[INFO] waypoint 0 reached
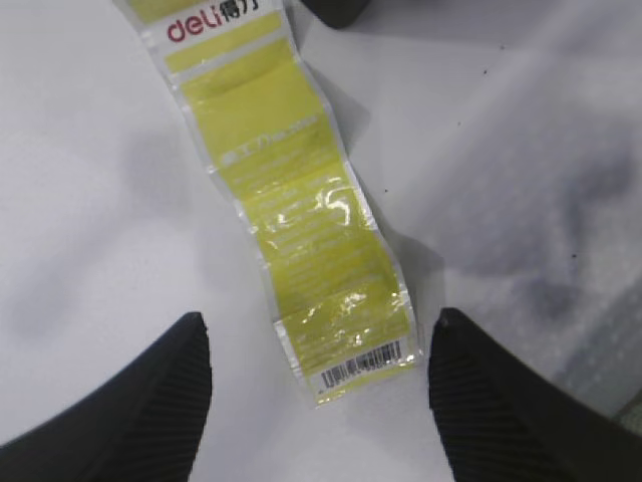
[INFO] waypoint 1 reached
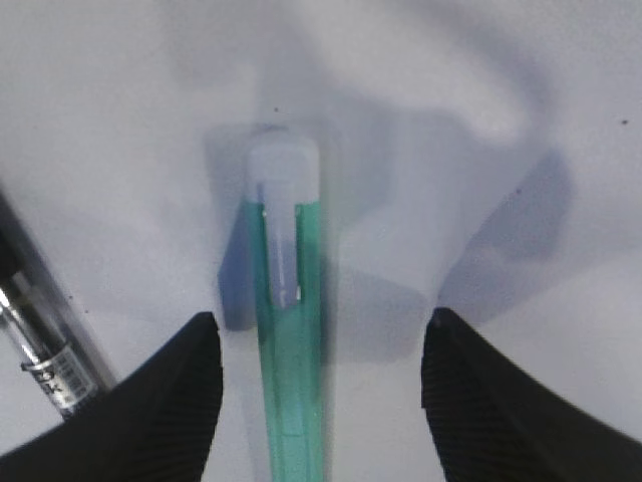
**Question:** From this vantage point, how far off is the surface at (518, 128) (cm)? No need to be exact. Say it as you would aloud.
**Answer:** ten centimetres

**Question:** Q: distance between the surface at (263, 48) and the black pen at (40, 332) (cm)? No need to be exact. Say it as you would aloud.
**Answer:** nine centimetres

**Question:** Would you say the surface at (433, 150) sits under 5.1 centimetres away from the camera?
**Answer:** no

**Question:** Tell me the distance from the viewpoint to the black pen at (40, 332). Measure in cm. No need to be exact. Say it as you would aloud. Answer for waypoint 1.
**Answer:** twelve centimetres

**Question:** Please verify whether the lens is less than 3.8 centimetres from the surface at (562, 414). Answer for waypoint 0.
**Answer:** no

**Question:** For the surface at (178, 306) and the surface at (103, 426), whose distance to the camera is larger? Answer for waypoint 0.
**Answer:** the surface at (178, 306)

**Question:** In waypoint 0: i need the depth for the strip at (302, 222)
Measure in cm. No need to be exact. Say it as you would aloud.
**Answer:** fifteen centimetres

